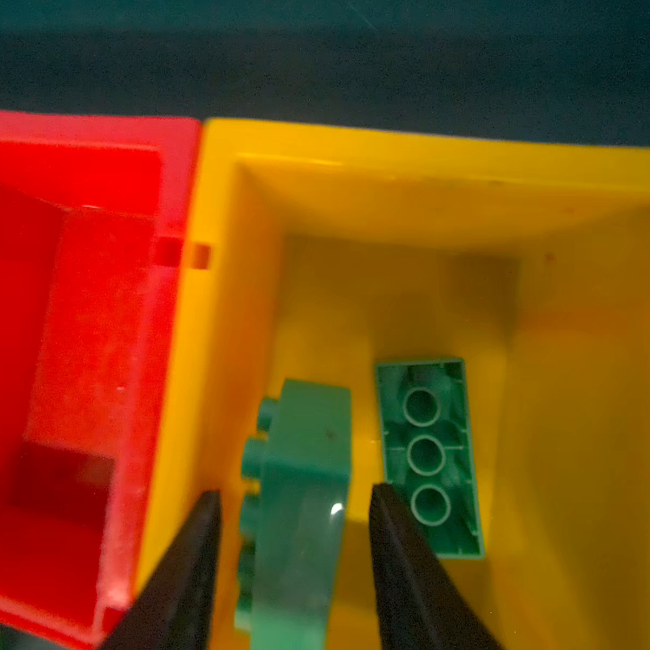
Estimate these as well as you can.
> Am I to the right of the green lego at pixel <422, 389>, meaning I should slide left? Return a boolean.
false
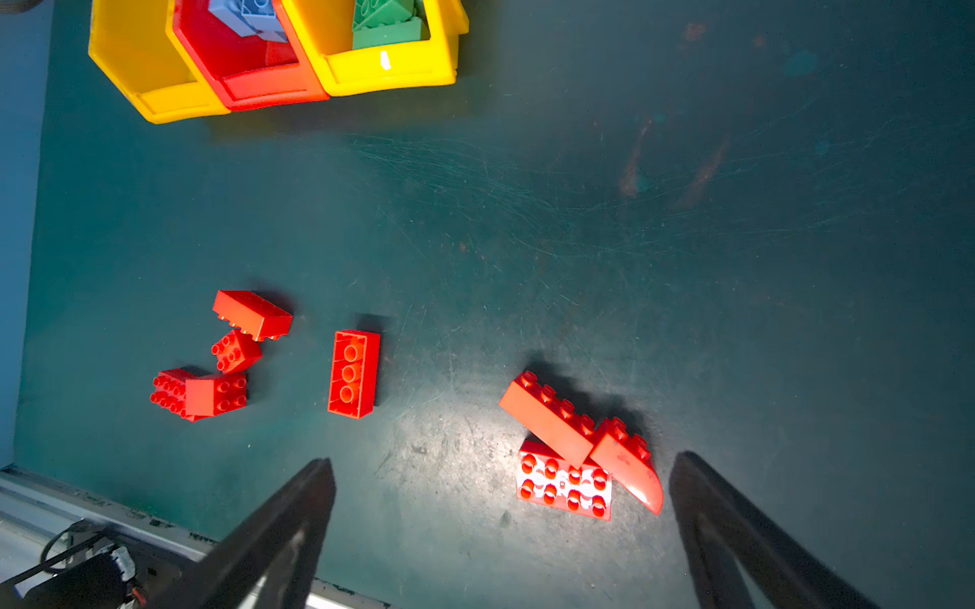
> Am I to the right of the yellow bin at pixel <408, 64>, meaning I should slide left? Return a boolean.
true
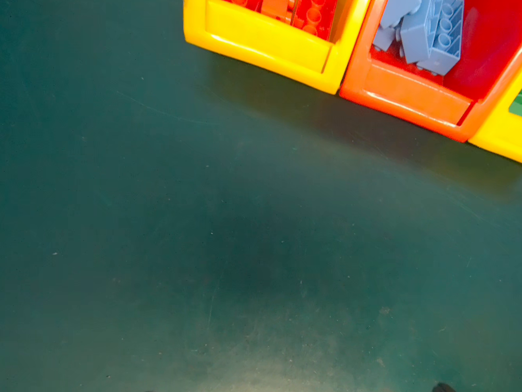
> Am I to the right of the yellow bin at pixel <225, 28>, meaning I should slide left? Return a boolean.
true
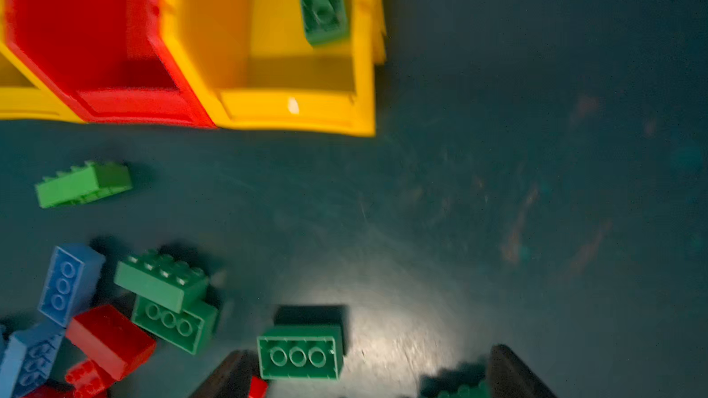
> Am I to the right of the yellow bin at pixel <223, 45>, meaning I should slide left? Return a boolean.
true
